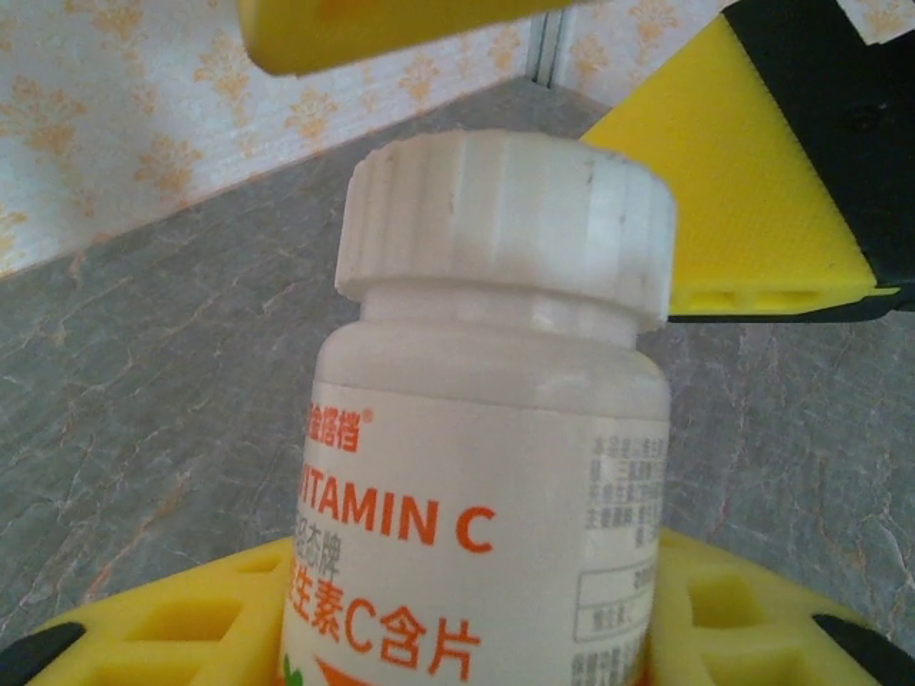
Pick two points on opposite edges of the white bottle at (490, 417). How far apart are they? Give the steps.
True size ≈ 4.0 cm
Edges: (313, 398), (667, 436)
Size in pixels = √((667 − 313)² + (436 − 398)²) = 356 px
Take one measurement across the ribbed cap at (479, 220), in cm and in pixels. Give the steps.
True size ≈ 3.9 cm
Edges: (346, 207), (673, 239)
Size in pixels = √((673 − 346)² + (239 − 207)²) = 329 px
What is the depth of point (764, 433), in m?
0.361
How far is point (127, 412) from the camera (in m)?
0.345
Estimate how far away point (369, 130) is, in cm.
60.4
